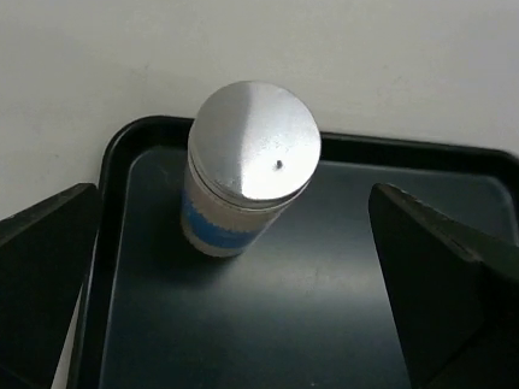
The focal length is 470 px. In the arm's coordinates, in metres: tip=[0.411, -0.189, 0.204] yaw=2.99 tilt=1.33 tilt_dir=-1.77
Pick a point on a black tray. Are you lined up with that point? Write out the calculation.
Black tray: pixel (276, 334)
Where the gripper would land if lowered vertically: (186, 285)
Error right in the picture ~ 0.062 m
Error up in the picture ~ -0.031 m
Picture right, in the arm's axes = (cos(yaw), sin(yaw)) = (cos(2.99), sin(2.99)) = (-0.989, 0.151)
Picture up, in the arm's axes = (-sin(yaw), cos(yaw)) = (-0.151, -0.989)
Move = error right * picture right + error up * picture up = 0.062 * (-0.989, 0.151) + (-0.031) * (-0.151, -0.989) = (-0.057, 0.040) m
Goal = tip + move = (0.411, -0.189) + (-0.057, 0.040) = (0.354, -0.149) m
Distance to move = sqrt((-0.057)**2 + 0.040**2) = 0.070 m
Lined up (within 0.02 m)? 0.070 >= 0.02, so no
